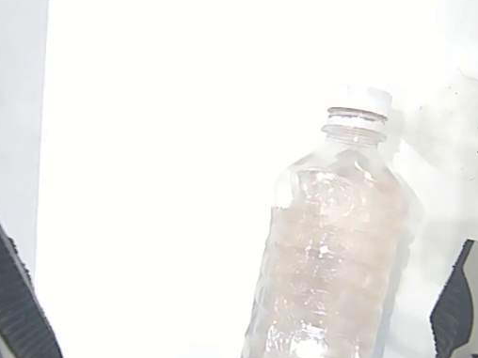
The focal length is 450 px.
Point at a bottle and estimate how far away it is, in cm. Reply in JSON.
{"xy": [339, 203], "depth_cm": 20.9}
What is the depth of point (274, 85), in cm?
26.9
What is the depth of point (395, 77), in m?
0.244
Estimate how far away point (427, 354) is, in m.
0.245
